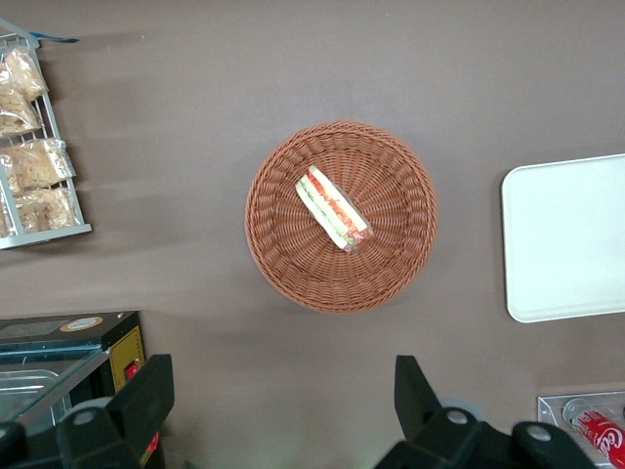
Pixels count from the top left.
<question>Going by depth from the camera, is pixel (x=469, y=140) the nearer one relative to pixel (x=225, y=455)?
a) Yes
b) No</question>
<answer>a</answer>
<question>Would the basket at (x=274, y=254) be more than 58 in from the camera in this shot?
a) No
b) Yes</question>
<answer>a</answer>
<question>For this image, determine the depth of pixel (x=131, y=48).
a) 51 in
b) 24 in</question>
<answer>b</answer>
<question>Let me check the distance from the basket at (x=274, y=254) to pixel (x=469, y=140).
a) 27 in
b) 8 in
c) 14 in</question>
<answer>c</answer>
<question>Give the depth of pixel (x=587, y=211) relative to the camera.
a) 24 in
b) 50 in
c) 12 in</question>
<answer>a</answer>
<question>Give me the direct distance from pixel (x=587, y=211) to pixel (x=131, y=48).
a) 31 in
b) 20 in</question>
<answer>a</answer>
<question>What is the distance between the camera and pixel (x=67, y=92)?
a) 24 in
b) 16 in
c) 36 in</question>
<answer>a</answer>
